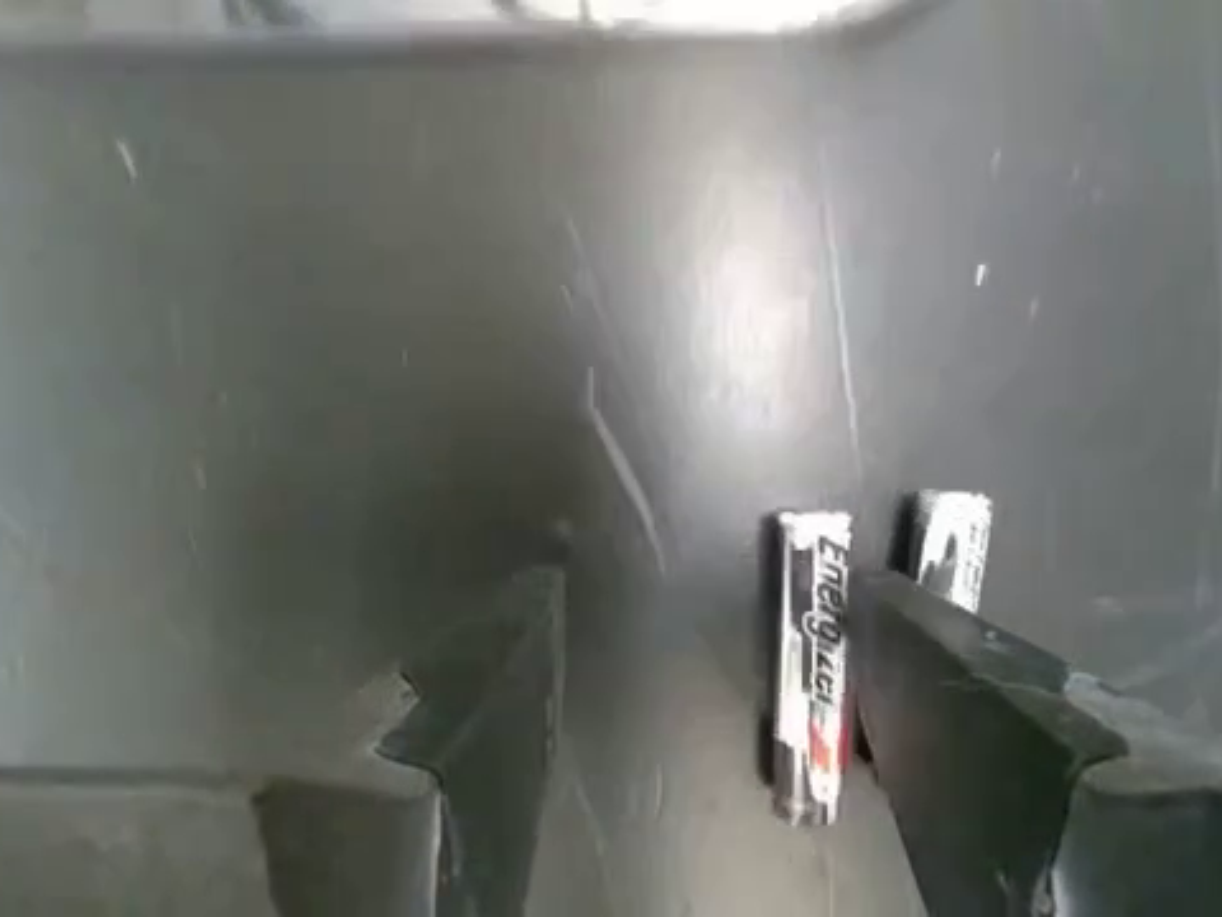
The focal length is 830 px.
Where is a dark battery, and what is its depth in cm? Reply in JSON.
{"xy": [813, 668], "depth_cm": 11.3}
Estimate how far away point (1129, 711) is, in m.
0.067
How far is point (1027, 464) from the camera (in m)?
0.121
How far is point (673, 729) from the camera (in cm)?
11.8
